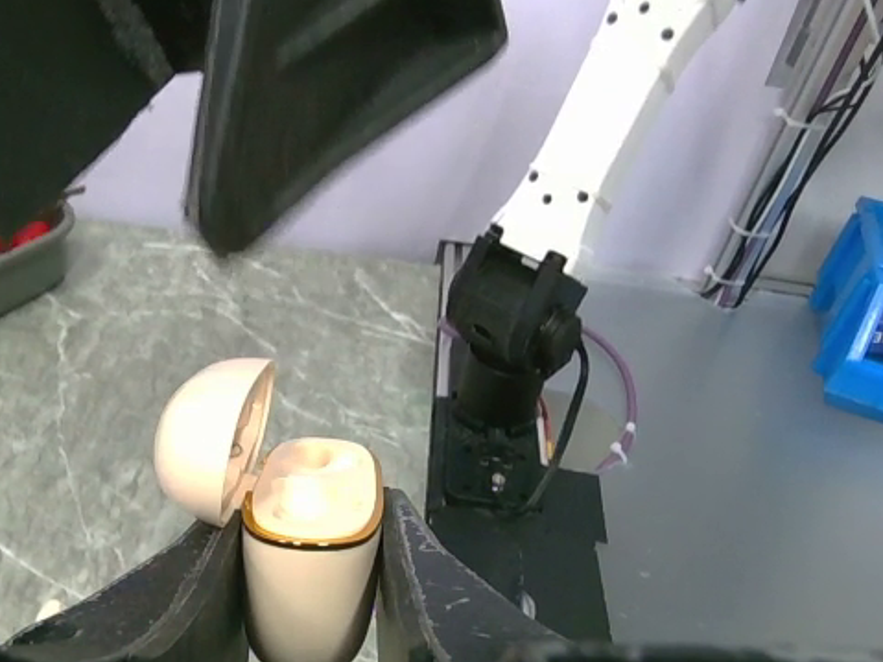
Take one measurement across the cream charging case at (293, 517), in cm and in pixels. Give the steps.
Actual span ≈ 5.0 cm
Edges: (209, 368), (362, 639)
Span in the image = √((362 - 209)² + (639 - 368)²) = 311 px
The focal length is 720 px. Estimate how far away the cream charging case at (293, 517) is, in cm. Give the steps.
Depth = focal length · actual span / span in the image = 720 · 5.0 / 311 = 11.6 cm
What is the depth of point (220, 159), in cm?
12.5
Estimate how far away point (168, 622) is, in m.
0.082
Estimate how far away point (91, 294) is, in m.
0.667
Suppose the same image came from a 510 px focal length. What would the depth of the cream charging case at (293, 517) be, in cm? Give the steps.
Depth = focal length · actual span / span in the image = 510 · 5.0 / 311 = 8.2 cm
